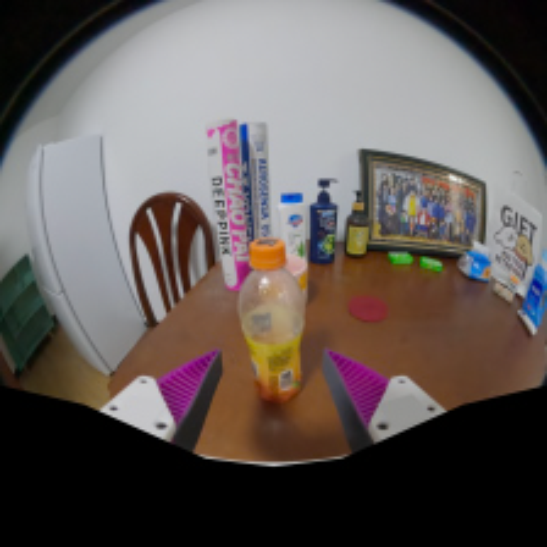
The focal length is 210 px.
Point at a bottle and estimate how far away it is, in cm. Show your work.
Pixel: (269, 304)
Endpoints: (240, 319), (304, 319)
Span in pixels = 304 - 240 = 64 px
Real span ≈ 5.7 cm
Depth = focal length × real span / span in pixels = 210 × 5.7 / 64 = 18.7 cm
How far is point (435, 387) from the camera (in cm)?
21.6
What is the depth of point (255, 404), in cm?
25.0
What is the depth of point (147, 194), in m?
0.85
